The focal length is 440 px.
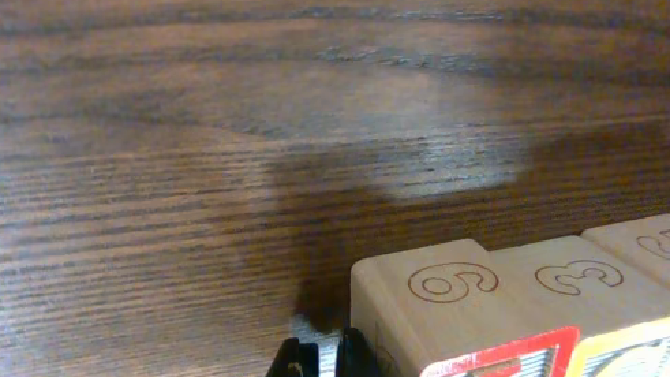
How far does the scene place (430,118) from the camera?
86 millimetres

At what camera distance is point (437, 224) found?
3.77 inches

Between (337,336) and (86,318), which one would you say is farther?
(337,336)

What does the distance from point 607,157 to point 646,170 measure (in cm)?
1.4

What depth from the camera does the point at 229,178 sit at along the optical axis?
0.077m

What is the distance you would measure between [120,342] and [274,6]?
68 millimetres

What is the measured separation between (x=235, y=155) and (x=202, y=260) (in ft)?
0.070

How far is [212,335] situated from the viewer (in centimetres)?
8.9

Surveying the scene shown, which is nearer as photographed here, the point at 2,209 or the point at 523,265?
the point at 2,209

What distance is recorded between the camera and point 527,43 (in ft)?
0.282

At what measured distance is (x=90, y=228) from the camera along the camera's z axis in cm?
7.3

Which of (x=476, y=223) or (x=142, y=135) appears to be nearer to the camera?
(x=142, y=135)

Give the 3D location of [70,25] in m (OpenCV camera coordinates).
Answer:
(-0.038, -0.023, 0.061)

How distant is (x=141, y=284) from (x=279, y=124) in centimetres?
3.9

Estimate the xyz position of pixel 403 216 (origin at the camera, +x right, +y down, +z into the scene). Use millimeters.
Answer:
(14, 6, 92)

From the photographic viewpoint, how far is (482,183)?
0.313 feet

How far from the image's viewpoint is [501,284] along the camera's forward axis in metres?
0.085

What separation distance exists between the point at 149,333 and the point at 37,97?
4.7 cm

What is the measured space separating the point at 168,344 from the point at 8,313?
0.029 meters

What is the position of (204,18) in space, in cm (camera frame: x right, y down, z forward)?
(-2.0, -2.6, 6.7)

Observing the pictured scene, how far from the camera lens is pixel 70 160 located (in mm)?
68
